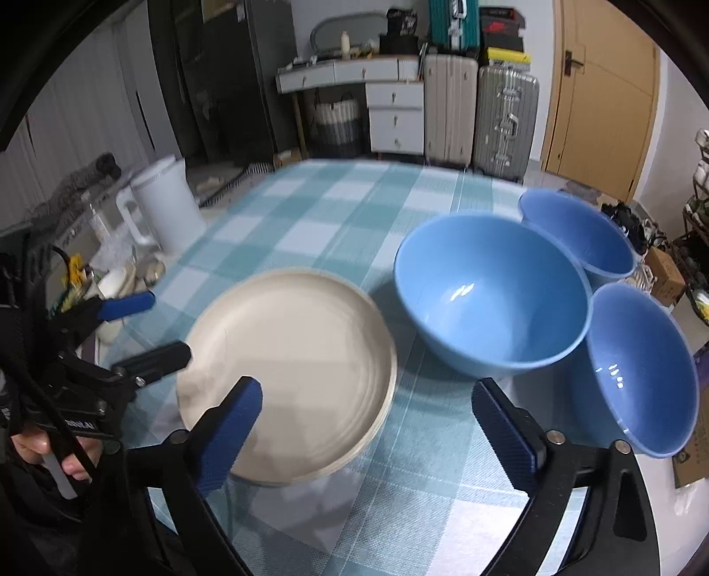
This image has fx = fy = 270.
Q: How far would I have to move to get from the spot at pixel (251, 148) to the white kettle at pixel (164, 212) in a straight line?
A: 1.97 m
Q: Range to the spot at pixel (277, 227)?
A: 0.45 m
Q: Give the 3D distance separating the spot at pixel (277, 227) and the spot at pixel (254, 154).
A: 2.19 m
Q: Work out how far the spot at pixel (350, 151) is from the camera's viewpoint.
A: 1.88 m
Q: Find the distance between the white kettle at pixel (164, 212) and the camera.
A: 0.52 m
